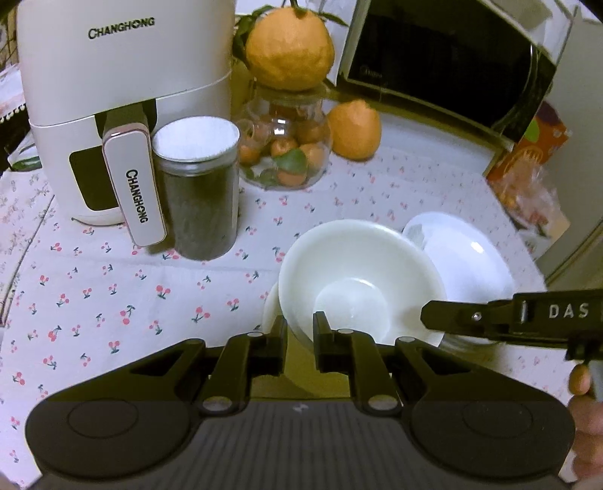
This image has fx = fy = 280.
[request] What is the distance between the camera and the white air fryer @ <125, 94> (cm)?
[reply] 16.3 centimetres
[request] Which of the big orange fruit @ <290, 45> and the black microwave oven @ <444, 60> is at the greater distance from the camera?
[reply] the black microwave oven
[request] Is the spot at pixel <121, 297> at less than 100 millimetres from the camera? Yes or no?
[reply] no
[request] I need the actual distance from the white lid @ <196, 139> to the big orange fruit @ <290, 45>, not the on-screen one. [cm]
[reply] 12.9 centimetres
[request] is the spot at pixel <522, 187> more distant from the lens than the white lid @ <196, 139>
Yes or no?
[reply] yes
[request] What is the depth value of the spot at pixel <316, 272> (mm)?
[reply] 196 millimetres
